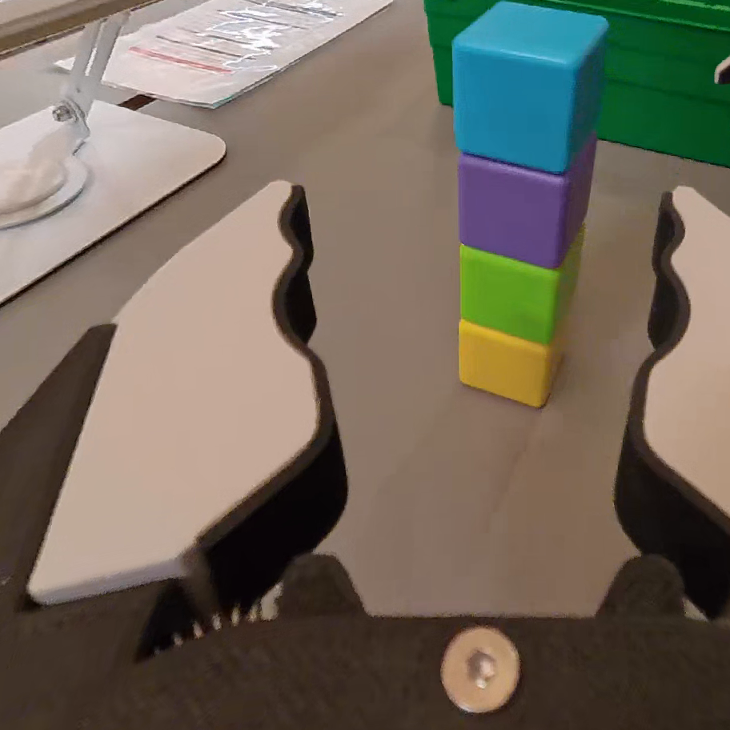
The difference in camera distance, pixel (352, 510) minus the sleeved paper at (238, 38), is -33 centimetres.
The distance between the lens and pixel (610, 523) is 26 centimetres.
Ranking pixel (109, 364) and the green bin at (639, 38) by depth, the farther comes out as the green bin at (639, 38).
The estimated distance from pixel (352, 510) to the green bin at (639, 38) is 33 centimetres.
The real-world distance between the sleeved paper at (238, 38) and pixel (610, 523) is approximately 56 centimetres.
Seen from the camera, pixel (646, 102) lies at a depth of 39 centimetres.
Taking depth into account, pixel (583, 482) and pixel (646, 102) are 28 centimetres apart.
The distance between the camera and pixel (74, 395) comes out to 9 centimetres.
